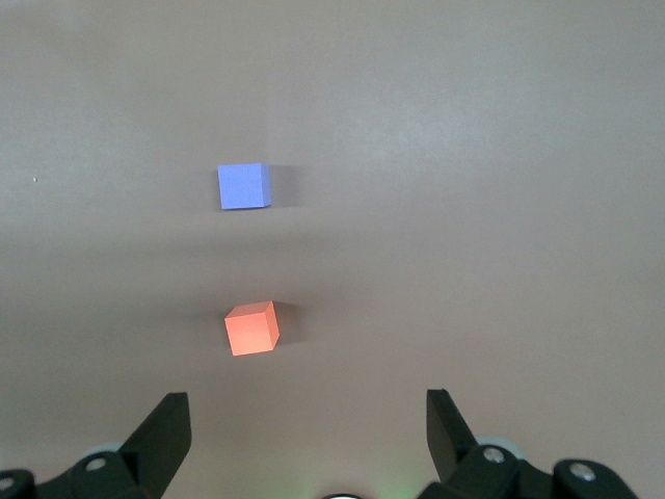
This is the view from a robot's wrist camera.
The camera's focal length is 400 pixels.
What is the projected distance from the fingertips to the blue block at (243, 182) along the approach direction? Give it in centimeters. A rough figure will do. About 41 cm.
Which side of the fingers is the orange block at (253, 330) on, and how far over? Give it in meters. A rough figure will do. Left by 0.11 m.
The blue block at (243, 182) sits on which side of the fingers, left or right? Left.
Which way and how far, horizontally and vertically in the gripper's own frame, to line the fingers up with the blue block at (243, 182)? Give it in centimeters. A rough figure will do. Left by 11 cm and up by 11 cm.
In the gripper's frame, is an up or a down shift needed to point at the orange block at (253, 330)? Down.
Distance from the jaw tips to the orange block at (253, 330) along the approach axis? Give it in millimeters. About 422 mm.
